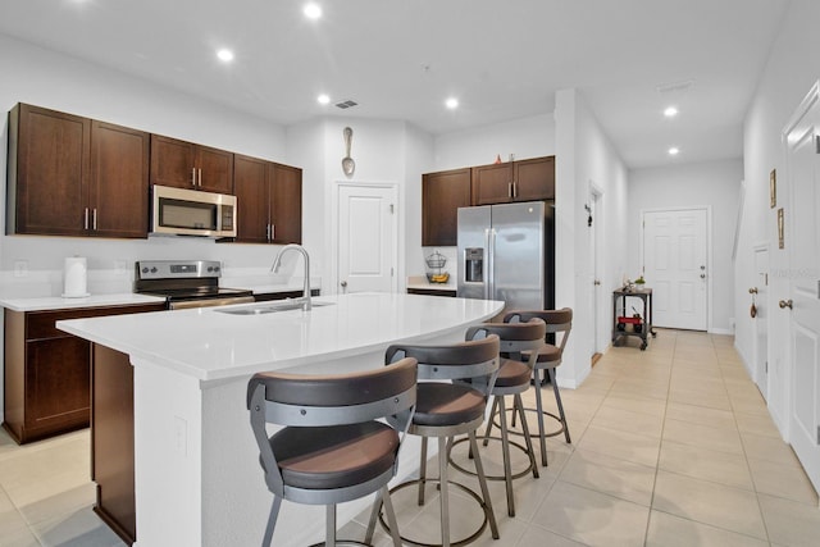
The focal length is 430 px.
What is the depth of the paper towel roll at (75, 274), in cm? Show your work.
Endpoints: (75, 256), (75, 298)
Real size ≈ 31.0 cm
Size in pixels = 298 - 256 = 42 px
Depth = focal length × real size / size in pixels = 430 × 31.0 / 42 = 317.4 cm
